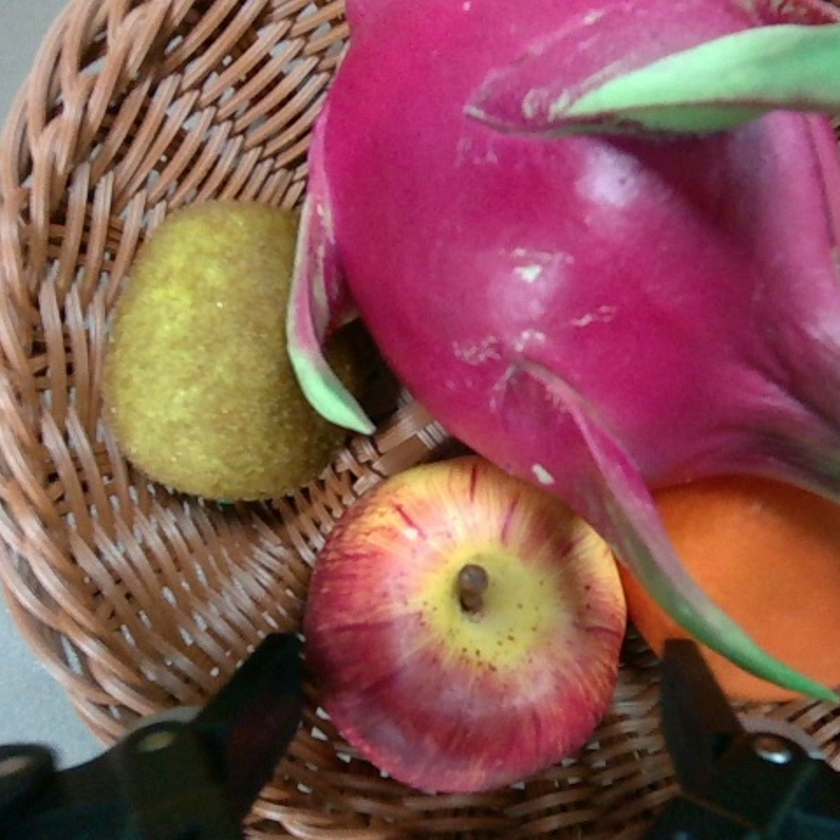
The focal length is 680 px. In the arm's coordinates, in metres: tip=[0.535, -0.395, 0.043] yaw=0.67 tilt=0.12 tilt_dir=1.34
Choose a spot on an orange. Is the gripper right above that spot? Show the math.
Orange: at (783, 576)
Spot straight below the gripper: (480, 683)
Offset right in the picture: about 0.063 m
Offset up in the picture: about 0.031 m
Picture right, in the arm's axes = (cos(yaw), sin(yaw)) = (cos(0.67), sin(0.67)) = (0.784, 0.621)
Picture up, in the arm's axes = (-sin(yaw), cos(yaw)) = (-0.621, 0.784)
Move = offset right * picture right + offset up * picture up = 0.063 * (0.784, 0.621) + 0.031 * (-0.621, 0.784) = (0.030, 0.063) m
Target = tip + move = (0.535, -0.395) + (0.030, 0.063) = (0.565, -0.332) m
Distance to move = sqrt(0.030^2 + 0.063^2) = 0.070 m
Lined up (within 0.02 m)? 0.070 >= 0.02, so no
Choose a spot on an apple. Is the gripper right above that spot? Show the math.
Apple: at (466, 620)
Spot straight below the gripper: (480, 683)
Offset right in the picture: about -0.002 m
Offset up in the picture: about 0.025 m
Picture right, in the arm's axes = (cos(yaw), sin(yaw)) = (cos(0.67), sin(0.67)) = (0.784, 0.621)
Picture up, in the arm's axes = (-sin(yaw), cos(yaw)) = (-0.621, 0.784)
Move = offset right * picture right + offset up * picture up = -0.002 * (0.784, 0.621) + 0.025 * (-0.621, 0.784) = (-0.017, 0.018) m
Target = tip + move = (0.535, -0.395) + (-0.017, 0.018) = (0.518, -0.377) m
Distance to move = sqrt((-0.017)^2 + 0.018^2) = 0.025 m
Lined up (within 0.02 m)? 0.025 >= 0.02, so no
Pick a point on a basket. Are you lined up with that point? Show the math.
Basket: at (65, 525)
Spot straight below the gripper: (480, 683)
Offset right in the picture: about -0.085 m
Offset up in the picture: about 0.043 m
Picture right, in the arm's axes = (cos(yaw), sin(yaw)) = (cos(0.67), sin(0.67)) = (0.784, 0.621)
Picture up, in the arm's axes = (-sin(yaw), cos(yaw)) = (-0.621, 0.784)
Move = offset right * picture right + offset up * picture up = -0.085 * (0.784, 0.621) + 0.043 * (-0.621, 0.784) = (-0.093, -0.019) m
Target = tip + move = (0.535, -0.395) + (-0.093, -0.019) = (0.442, -0.414) m
Distance to move = sqrt((-0.093)^2 + (-0.019)^2) = 0.095 m
Lined up (within 0.02 m)? 0.095 >= 0.02, so no
